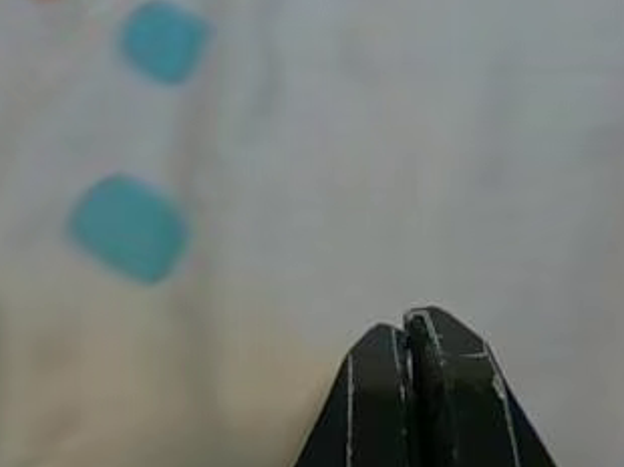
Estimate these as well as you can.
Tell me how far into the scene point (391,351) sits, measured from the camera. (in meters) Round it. Roughly 0.09 meters
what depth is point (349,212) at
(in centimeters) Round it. Roughly 15 centimeters
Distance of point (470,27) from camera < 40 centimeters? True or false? True
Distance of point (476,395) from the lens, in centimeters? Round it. Roughly 8 centimeters
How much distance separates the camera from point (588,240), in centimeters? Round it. Roughly 16 centimeters
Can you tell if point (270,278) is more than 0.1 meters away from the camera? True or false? True
